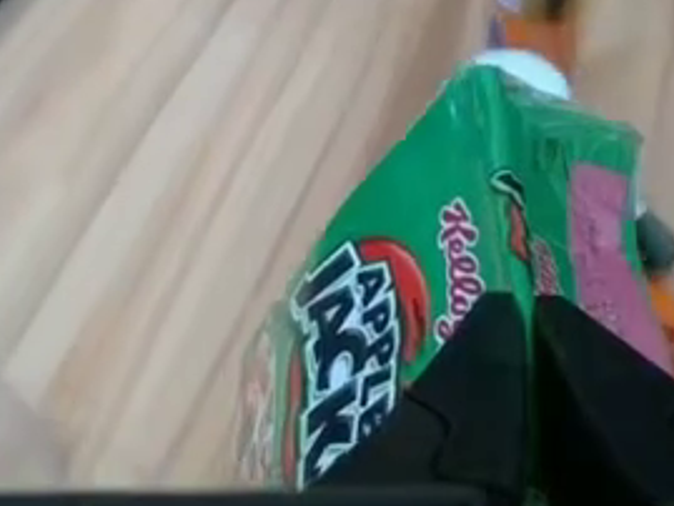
Distance from camera to the spot at (154, 106) minus distance to the spot at (467, 437): what is it? Measure in centimetres. Digits only.
38.4
Can you see whether the spot at (610, 392) or the spot at (309, 111) is farther from the camera?
spot at (309, 111)
How much farther from the viewer is the spot at (572, 241) than the spot at (439, 442)? Measure in centimetres. Digits only.
5.9
How far off is the spot at (154, 106) from the spot at (309, 111)? Measure in centimetres. Digits only.
8.4
How far away from the viewer does the spot at (196, 6) sit? Measure in centimetres. Digits only.
48.8
